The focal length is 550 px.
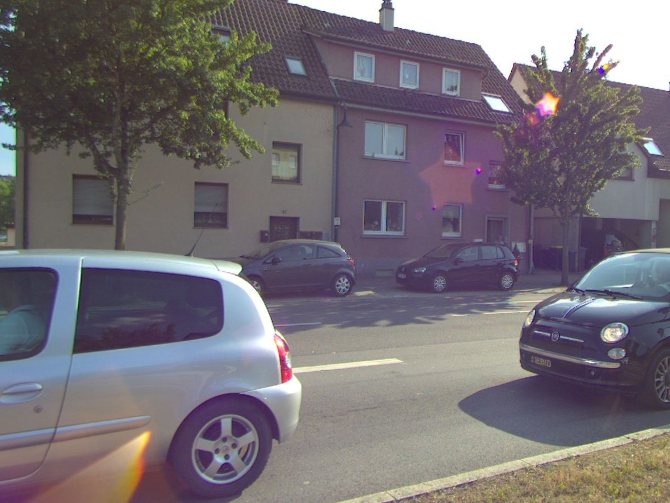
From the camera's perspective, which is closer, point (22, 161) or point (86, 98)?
point (86, 98)

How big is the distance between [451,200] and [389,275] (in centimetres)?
439

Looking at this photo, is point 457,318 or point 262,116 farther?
point 262,116

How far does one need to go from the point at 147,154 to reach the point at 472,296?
410 inches

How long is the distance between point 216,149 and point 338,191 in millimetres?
5923

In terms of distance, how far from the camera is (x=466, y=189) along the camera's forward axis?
21.5 metres

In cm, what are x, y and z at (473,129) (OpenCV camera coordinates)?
(559, -472, 2148)

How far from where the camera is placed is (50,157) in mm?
16068

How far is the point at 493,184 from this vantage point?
22.0 metres

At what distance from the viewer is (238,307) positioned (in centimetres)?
347

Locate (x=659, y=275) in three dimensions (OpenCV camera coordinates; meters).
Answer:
(3.99, 0.28, 6.40)

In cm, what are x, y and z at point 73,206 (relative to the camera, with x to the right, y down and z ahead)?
(-753, -126, 1657)

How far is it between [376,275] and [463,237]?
14.7 ft

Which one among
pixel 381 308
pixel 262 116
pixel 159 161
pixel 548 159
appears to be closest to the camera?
pixel 381 308

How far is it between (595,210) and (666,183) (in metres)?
4.79

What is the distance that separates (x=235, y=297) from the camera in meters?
3.46

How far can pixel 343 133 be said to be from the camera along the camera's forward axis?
19.4m

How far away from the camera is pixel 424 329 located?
947cm

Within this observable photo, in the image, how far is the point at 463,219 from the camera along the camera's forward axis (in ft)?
70.6

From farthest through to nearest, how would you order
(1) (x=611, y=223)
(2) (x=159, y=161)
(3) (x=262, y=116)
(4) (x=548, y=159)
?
1. (1) (x=611, y=223)
2. (4) (x=548, y=159)
3. (3) (x=262, y=116)
4. (2) (x=159, y=161)

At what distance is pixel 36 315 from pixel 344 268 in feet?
38.5

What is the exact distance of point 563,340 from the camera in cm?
539

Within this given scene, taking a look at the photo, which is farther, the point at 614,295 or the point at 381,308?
the point at 381,308
